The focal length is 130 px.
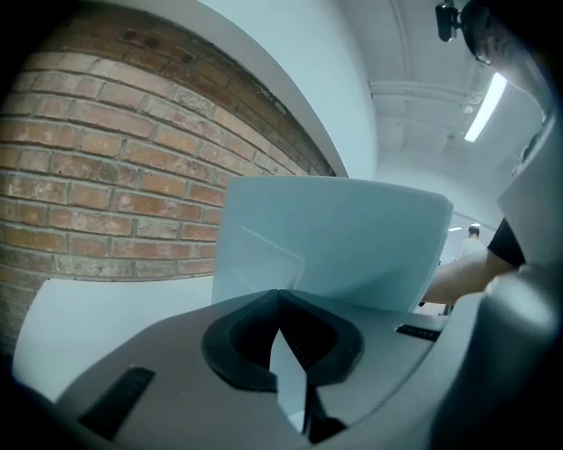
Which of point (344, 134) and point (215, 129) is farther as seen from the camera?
point (344, 134)

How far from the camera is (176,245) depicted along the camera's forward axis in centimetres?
32.5

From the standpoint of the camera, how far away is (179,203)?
11.98 inches

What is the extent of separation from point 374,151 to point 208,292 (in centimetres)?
259.0

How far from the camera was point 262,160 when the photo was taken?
1.524ft

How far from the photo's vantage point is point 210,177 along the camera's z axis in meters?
0.349

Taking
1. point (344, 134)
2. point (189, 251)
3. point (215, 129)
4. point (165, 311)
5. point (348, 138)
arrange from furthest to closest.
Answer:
point (348, 138)
point (344, 134)
point (189, 251)
point (215, 129)
point (165, 311)

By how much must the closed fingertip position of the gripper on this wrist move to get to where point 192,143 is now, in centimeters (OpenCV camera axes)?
(-23.1, -26.8, 17.0)

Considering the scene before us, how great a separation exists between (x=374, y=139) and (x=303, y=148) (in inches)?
70.55

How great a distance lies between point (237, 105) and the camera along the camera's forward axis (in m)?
0.322

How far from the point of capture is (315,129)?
493 mm

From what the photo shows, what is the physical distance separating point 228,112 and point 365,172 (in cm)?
162.6

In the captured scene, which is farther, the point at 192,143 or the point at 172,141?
the point at 192,143

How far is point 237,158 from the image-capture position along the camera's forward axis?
15.46 inches

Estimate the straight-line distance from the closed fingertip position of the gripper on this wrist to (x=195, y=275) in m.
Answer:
0.416

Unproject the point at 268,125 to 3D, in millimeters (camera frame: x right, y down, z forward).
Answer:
(-33, -377, 428)

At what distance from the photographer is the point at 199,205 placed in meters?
0.348

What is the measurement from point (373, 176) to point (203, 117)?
281.5 centimetres

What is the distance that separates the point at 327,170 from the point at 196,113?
0.855m

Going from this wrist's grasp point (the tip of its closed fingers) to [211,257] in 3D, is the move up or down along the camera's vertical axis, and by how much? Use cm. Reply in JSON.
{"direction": "down", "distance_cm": 5.6}

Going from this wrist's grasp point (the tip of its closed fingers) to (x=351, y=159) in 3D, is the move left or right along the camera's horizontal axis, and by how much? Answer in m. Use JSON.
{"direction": "right", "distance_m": 0.515}

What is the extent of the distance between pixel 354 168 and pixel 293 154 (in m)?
0.672

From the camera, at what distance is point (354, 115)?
0.700 m

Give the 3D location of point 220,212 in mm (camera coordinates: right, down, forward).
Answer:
(-183, -43, 405)

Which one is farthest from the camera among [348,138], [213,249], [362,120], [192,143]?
[362,120]

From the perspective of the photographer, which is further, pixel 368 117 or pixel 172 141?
pixel 368 117

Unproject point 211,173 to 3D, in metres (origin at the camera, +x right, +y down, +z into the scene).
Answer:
(-0.191, -0.151, 0.347)
